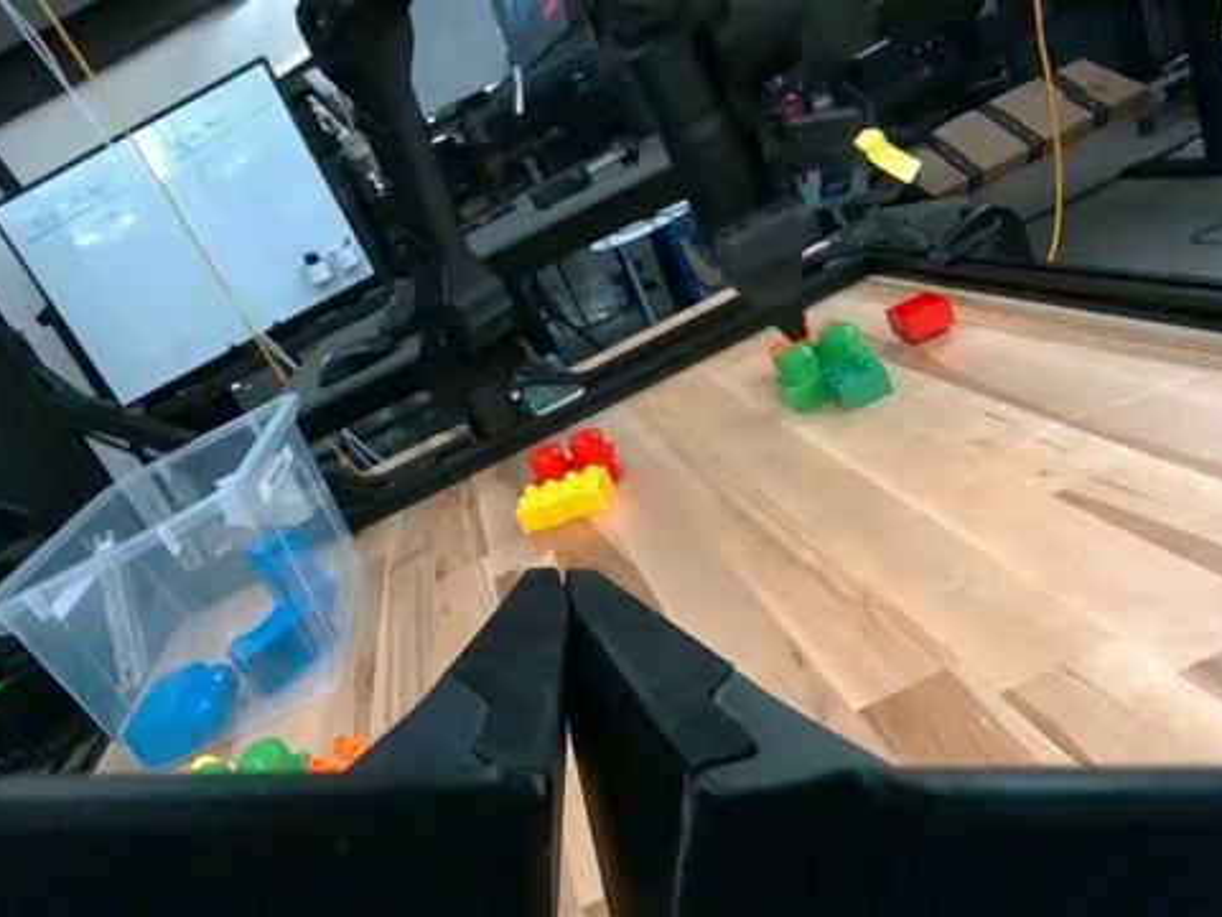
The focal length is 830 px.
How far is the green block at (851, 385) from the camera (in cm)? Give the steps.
Real size ≈ 3.7 cm
Edges: (830, 396), (884, 369)
Size in pixels = √((884 − 830)² + (396 − 369)²) = 60 px
Depth = focal length × real size ÷ size in pixels = 830 × 3.7 ÷ 60 = 51.2 cm
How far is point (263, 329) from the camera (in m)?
3.477
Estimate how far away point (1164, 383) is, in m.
0.407
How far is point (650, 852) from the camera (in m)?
0.069
